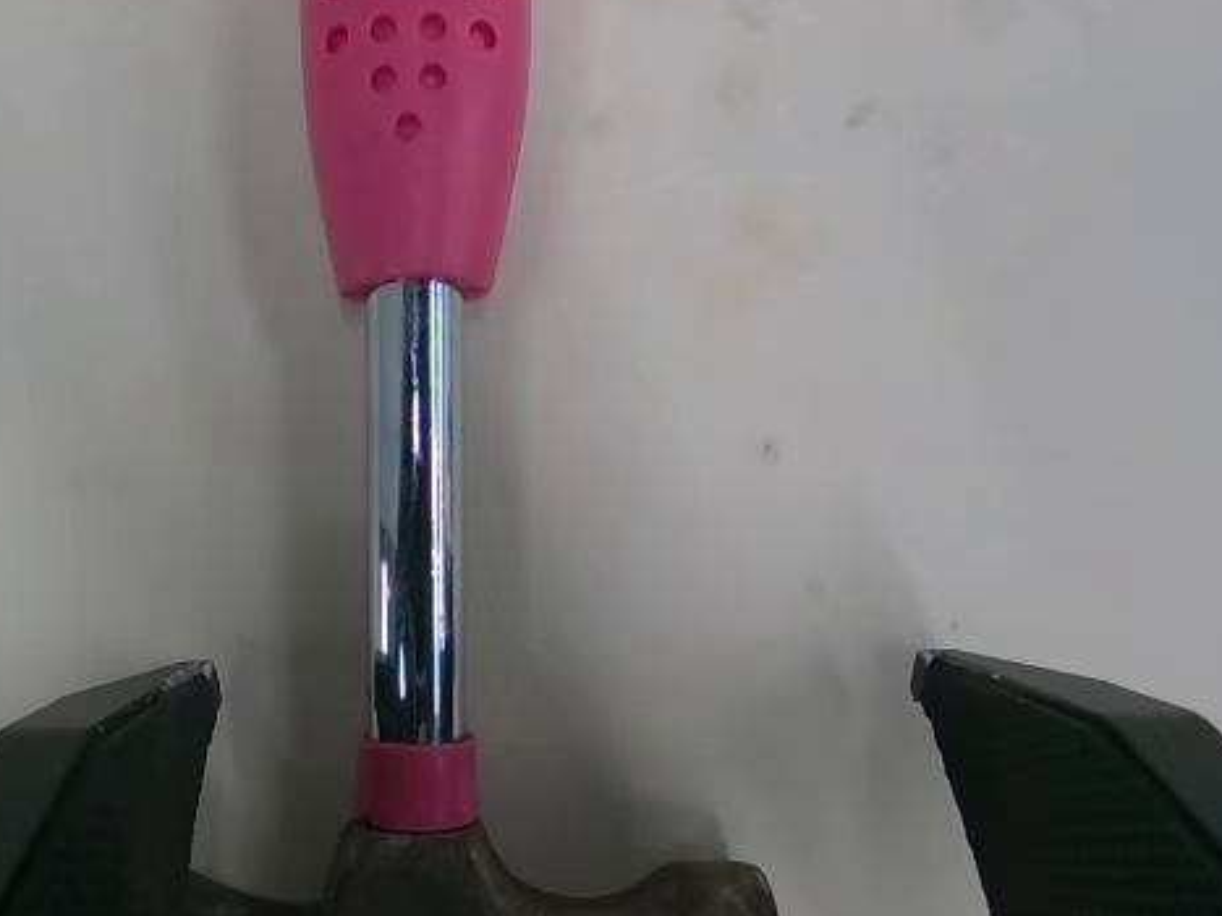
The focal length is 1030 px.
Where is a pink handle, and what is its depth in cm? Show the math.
Pixel: (419, 48)
Edge pixels: (310, 130), (522, 130)
Span in the image = 522 - 310 = 212 px
Physical span: about 2.0 cm
Depth = focal length * physical span / span in the image = 1030 * 2.0 / 212 = 9.7 cm
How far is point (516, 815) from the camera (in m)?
0.106
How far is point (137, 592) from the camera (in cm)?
10.5
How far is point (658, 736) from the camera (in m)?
0.105
